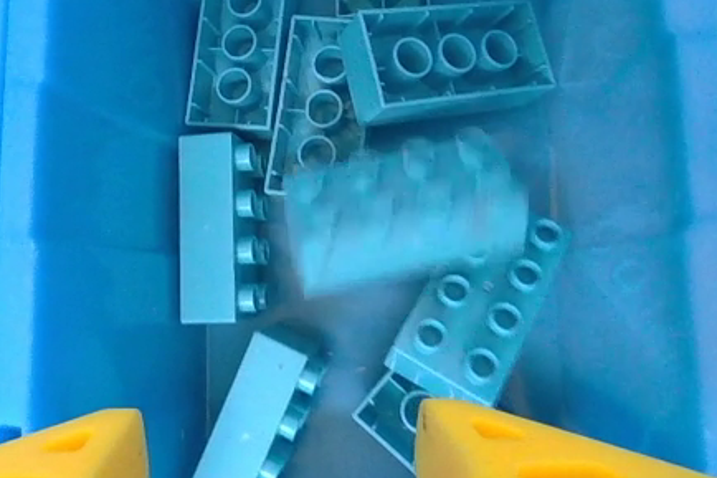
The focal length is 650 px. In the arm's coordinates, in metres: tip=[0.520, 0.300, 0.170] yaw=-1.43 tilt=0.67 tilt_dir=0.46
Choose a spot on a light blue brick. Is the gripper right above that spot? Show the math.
Light blue brick: at (403, 212)
Where the gripper would land: (376, 362)
Error right in the picture: about 0.015 m
Error up in the picture: about 0.046 m
Picture right, in the arm's axes = (cos(yaw), sin(yaw)) = (cos(-1.43), sin(-1.43)) = (0.140, -0.990)
Picture up, in the arm's axes = (-sin(yaw), cos(yaw)) = (0.990, 0.140)
Move = error right * picture right + error up * picture up = 0.015 * (0.140, -0.990) + 0.046 * (0.990, 0.140) = (0.048, -0.008) m
Goal = tip + move = (0.520, 0.300) + (0.048, -0.008) = (0.568, 0.292) m
Length of the move = sqrt(0.048^2 + (-0.008)^2) = 0.049 m
Lined up (within 0.02 m)? 0.049 >= 0.02, so no
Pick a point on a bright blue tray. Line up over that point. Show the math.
Bright blue tray: at (2, 123)
Where the gripper would land: (376, 362)
Error right in the picture: about -0.072 m
Error up in the picture: about 0.063 m
Picture right, in the arm's axes = (cos(yaw), sin(yaw)) = (cos(-1.43), sin(-1.43)) = (0.140, -0.990)
Picture up, in the arm's axes = (-sin(yaw), cos(yaw)) = (0.990, 0.140)
Move = error right * picture right + error up * picture up = -0.072 * (0.140, -0.990) + 0.063 * (0.990, 0.140) = (0.052, 0.080) m
Goal = tip + move = (0.520, 0.300) + (0.052, 0.080) = (0.572, 0.380) m
Length of the move = sqrt(0.052^2 + 0.080^2) = 0.095 m
Lined up already (within 0.02 m)? 0.095 >= 0.02, so no
